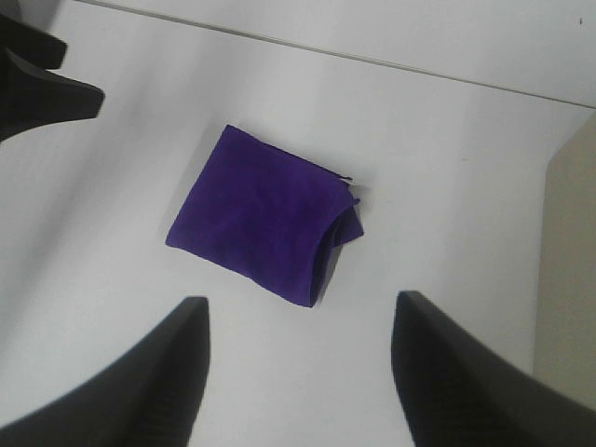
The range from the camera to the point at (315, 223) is 18 inches.
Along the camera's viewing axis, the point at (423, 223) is 18 inches out.
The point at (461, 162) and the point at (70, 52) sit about 18 inches from each other.
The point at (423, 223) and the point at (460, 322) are 4 inches apart.
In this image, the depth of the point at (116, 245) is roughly 20 inches.
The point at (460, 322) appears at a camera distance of 17 inches.
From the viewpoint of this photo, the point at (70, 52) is 22 inches away.
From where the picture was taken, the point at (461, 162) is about 19 inches away.
